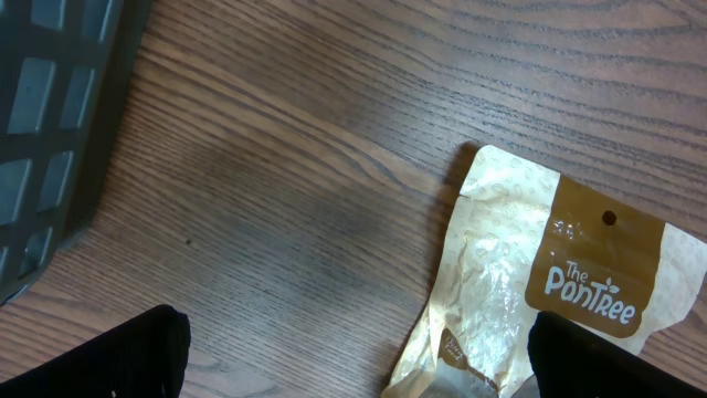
What distance separates the spot at (198, 110) from the camera? -> About 19.4 centimetres
From the camera, how far is the spot at (194, 126)? -> About 19.6 centimetres
What's the depth to the spot at (284, 97)? -> About 19.1 centimetres
